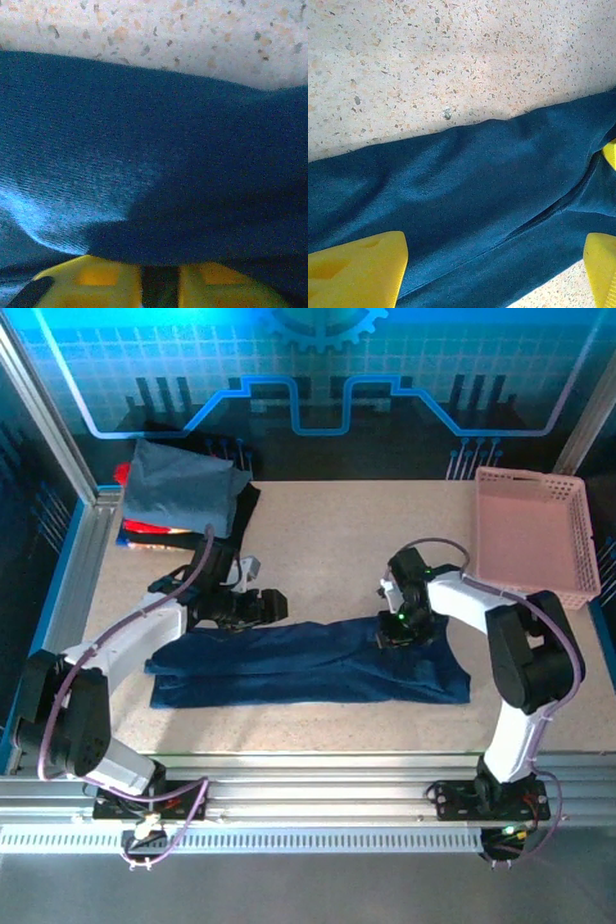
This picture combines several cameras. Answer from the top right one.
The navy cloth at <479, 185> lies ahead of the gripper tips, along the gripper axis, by 10.9 cm.
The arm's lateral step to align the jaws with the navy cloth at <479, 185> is 1.3 cm to the left.
